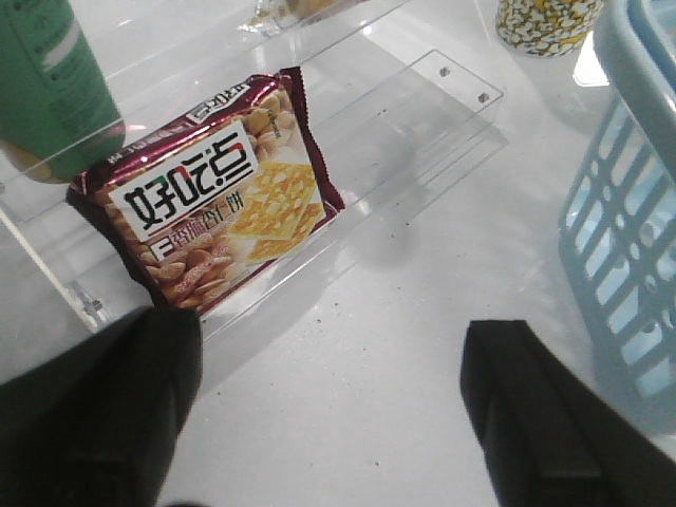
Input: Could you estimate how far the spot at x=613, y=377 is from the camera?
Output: 33.1 centimetres
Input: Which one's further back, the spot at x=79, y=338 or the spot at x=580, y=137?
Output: the spot at x=580, y=137
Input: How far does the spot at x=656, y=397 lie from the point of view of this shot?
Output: 28.3 centimetres
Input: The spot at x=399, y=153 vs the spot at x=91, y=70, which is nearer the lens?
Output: the spot at x=91, y=70
